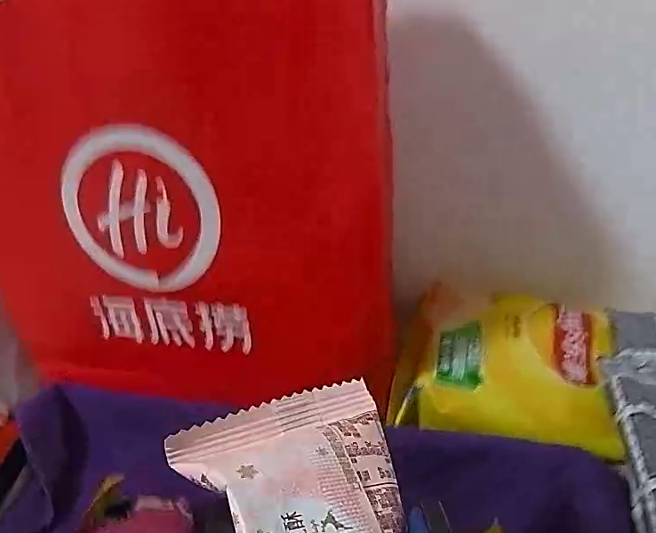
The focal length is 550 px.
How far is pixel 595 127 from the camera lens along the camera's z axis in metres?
0.299

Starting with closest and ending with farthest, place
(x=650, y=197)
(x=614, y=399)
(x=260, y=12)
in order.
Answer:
(x=260, y=12), (x=614, y=399), (x=650, y=197)

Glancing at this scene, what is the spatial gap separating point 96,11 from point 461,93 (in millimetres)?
203

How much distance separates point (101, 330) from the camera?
291 mm

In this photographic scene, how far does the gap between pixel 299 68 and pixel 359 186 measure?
52 mm

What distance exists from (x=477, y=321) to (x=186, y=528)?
20.4 cm

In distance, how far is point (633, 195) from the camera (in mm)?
316

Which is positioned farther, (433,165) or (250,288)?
(433,165)

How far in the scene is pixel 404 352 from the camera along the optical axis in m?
0.320

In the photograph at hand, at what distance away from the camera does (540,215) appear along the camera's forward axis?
1.107 feet

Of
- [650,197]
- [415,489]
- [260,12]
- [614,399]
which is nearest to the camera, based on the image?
[260,12]

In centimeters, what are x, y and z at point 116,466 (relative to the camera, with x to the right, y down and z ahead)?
(-12.9, 11.6, 29.6)

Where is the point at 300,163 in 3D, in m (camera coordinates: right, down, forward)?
(-0.011, -0.040, 0.212)

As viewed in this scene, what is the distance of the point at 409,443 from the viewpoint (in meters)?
0.270

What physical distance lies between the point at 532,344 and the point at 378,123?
178 millimetres

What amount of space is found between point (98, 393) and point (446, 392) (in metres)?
0.207

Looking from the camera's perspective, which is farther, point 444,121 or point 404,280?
point 404,280

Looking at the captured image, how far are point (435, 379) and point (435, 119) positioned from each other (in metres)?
0.152

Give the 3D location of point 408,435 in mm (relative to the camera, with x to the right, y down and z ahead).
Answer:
(42, 87, 272)

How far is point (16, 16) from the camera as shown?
189 millimetres

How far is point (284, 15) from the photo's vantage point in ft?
0.583

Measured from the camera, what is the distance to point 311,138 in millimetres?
205

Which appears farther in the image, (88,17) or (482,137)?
(482,137)
